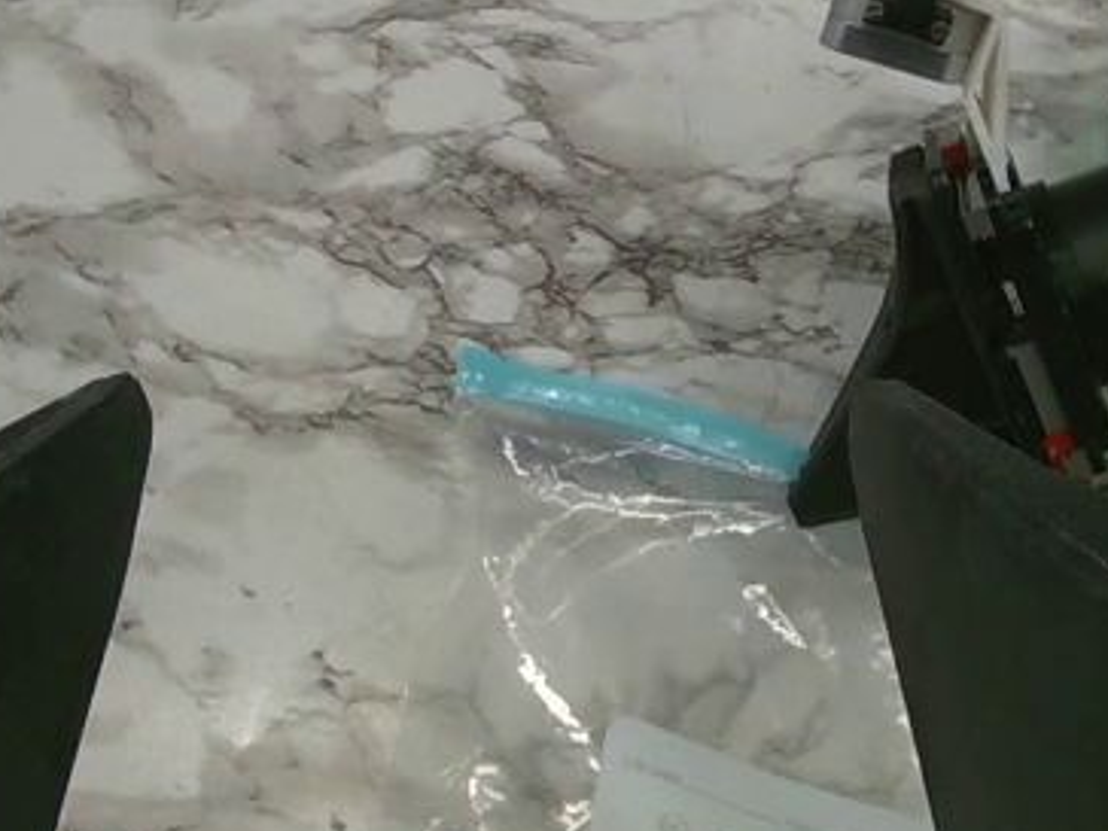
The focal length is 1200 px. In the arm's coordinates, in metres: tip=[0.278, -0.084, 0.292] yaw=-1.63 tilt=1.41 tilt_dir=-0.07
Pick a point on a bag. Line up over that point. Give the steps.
Bag: at (652, 759)
Where the gripper would land: (488, 749)
Error right in the picture ≈ 0.054 m
Error up in the picture ≈ -0.004 m
Picture right, in the arm's axes = (cos(yaw), sin(yaw)) = (cos(-1.63), sin(-1.63)) = (-0.059, -0.998)
Picture up, in the arm's axes = (-sin(yaw), cos(yaw)) = (0.998, -0.059)
Move = error right × picture right + error up × picture up = 0.054 × (-0.059, -0.998) + (-0.004) × (0.998, -0.059) = (-0.007, -0.054) m
New position = tip + move = (0.278, -0.084) + (-0.007, -0.054) = (0.271, -0.138) m
Length of the move = √((-0.007)² + (-0.054)²) = 0.054 m
Already lined up (within 0.02 m)? 0.054 ≥ 0.02, so no
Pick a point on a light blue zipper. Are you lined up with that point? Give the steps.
Light blue zipper: at (485, 378)
Where the gripper would land: (488, 749)
Error right in the picture ≈ -0.004 m
Error up in the picture ≈ 0.130 m
Picture right, in the arm's axes = (cos(yaw), sin(yaw)) = (cos(-1.63), sin(-1.63)) = (-0.059, -0.998)
Picture up, in the arm's axes = (-sin(yaw), cos(yaw)) = (0.998, -0.059)
Move = error right × picture right + error up × picture up = -0.004 × (-0.059, -0.998) + 0.130 × (0.998, -0.059) = (0.130, -0.004) m
New position = tip + move = (0.278, -0.084) + (0.130, -0.004) = (0.408, -0.088) m
Length of the move = √(0.130² + (-0.004)²) = 0.130 m
Lined up (within 0.02 m)? 0.130 ≥ 0.02, so no
